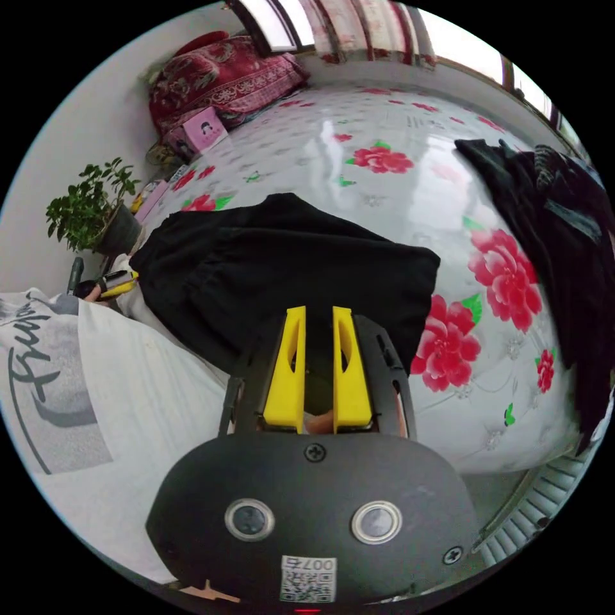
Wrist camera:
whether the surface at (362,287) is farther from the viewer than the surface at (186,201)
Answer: no
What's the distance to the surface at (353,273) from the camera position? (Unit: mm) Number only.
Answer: 285
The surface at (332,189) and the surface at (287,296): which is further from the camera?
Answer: surface at (332,189)
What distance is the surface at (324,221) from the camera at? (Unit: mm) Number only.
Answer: 319
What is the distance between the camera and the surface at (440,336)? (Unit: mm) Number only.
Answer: 256
